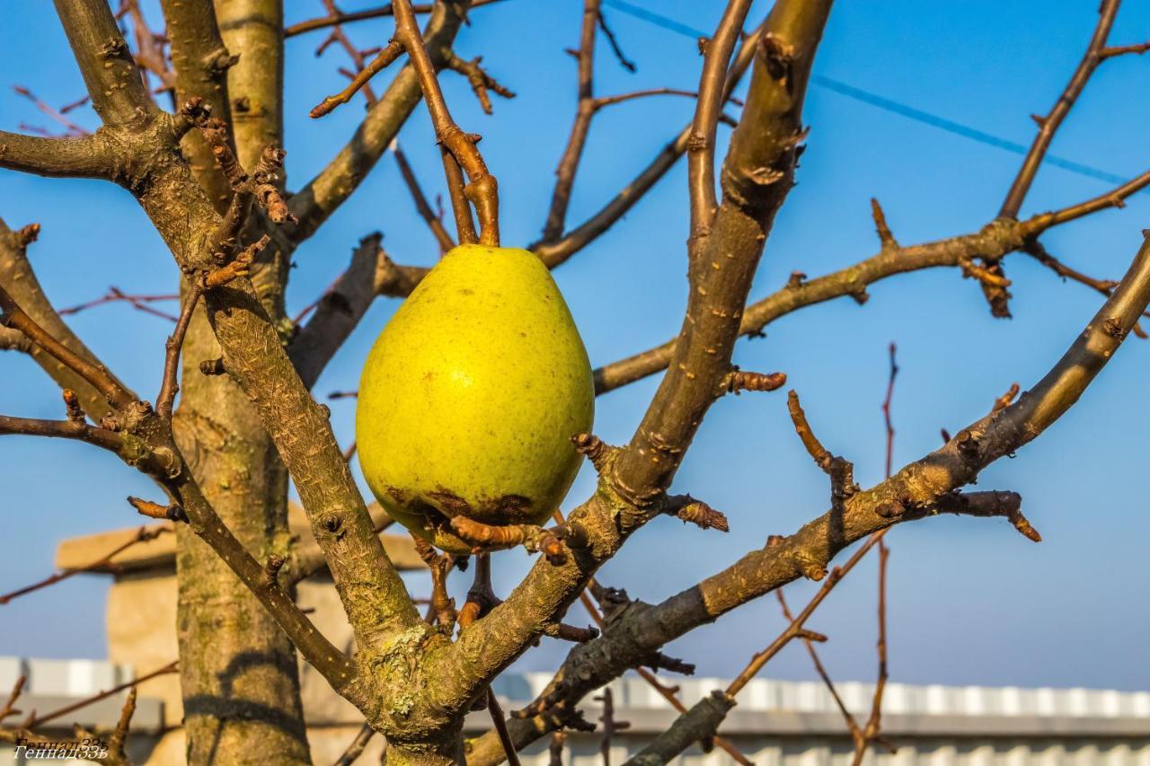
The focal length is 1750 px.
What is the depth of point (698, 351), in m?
0.45
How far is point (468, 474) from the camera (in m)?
0.52
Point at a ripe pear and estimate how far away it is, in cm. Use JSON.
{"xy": [475, 397], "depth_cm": 51.5}
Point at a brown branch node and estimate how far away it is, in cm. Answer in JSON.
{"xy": [824, 455], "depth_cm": 54.2}
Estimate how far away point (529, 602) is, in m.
0.52
